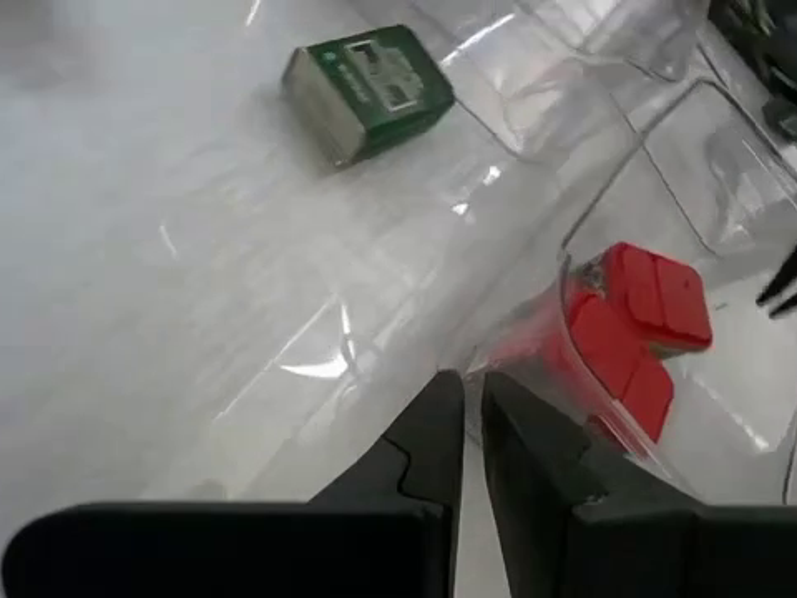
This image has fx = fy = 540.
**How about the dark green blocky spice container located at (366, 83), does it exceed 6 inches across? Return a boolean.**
False

